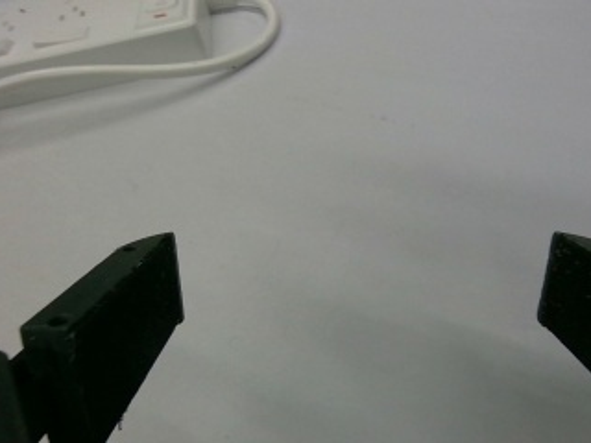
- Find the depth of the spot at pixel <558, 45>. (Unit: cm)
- 19.6 cm
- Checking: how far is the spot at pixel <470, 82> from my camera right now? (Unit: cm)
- 19.1 cm
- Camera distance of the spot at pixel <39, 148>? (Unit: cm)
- 21.9 cm
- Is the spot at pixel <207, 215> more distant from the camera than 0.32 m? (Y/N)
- N
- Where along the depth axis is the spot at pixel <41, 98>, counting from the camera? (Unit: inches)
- 9.6 in
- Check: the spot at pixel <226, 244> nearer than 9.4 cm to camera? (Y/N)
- N
